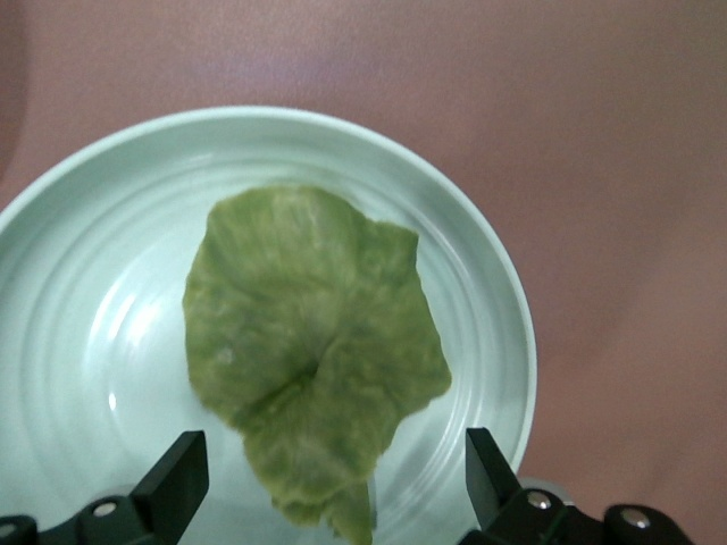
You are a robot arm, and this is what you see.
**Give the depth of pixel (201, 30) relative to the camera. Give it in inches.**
5.9

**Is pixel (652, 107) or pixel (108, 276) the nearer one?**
pixel (108, 276)

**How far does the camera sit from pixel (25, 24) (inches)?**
5.5

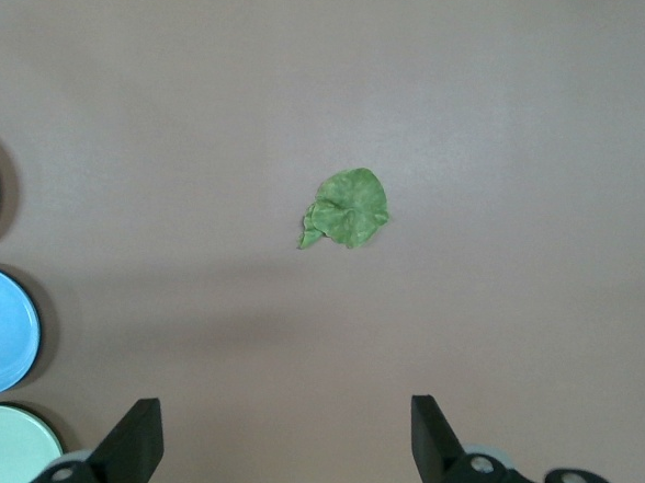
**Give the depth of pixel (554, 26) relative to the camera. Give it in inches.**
22.8

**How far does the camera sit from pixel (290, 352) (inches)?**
24.7

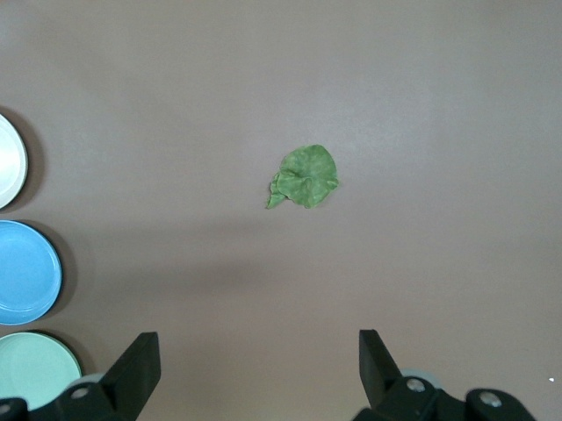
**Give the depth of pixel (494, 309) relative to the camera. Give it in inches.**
25.0

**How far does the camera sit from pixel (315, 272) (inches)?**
24.9

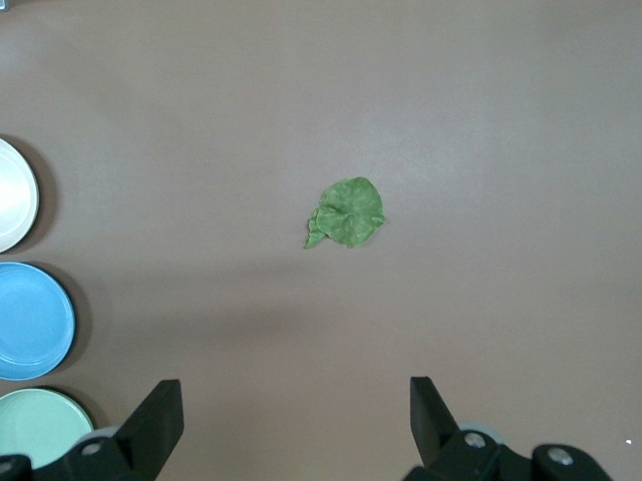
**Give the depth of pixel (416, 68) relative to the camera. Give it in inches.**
23.7

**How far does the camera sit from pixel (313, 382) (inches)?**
25.7

